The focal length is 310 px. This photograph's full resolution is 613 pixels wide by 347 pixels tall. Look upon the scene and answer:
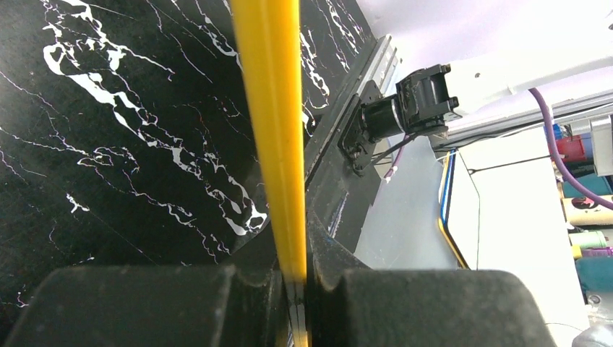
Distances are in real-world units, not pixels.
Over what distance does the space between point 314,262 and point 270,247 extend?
16 mm

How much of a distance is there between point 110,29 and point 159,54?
0.039 meters

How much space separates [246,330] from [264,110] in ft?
0.107

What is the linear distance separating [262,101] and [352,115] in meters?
0.465

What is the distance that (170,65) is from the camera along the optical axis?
0.270 m

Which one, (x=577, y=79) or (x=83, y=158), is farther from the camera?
(x=577, y=79)

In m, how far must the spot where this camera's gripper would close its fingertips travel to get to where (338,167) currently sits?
0.300

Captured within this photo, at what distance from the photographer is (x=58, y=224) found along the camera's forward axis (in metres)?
0.190

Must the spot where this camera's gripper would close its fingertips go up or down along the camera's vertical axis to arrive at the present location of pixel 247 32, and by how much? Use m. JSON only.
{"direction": "up", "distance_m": 0.036}

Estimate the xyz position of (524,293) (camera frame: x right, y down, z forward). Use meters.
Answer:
(0.023, 0.012, 0.032)

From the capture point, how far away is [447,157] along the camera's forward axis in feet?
2.767

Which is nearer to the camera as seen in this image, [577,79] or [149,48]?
[149,48]

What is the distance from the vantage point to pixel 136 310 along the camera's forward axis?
30mm

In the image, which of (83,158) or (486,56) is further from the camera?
(486,56)

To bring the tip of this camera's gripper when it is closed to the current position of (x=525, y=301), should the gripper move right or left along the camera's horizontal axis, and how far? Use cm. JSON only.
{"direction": "right", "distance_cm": 2.5}

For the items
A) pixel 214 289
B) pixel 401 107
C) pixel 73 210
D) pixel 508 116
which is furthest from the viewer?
pixel 508 116

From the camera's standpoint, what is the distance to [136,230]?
223 millimetres

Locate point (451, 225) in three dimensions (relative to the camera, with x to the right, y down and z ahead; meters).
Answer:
(0.354, 0.115, 0.732)

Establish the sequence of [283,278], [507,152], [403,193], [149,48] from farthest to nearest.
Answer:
[507,152] > [403,193] > [149,48] > [283,278]

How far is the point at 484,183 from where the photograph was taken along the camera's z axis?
296.7 cm

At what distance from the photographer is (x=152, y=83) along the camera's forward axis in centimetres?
25.4

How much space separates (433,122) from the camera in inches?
16.71

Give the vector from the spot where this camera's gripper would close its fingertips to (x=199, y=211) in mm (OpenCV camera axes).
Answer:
(-84, 12, 115)

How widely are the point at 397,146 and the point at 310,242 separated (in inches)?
17.32

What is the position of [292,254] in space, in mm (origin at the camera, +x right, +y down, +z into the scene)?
(-2, 18, 73)

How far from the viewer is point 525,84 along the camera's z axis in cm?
36.0

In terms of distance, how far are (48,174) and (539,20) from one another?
2.524ft
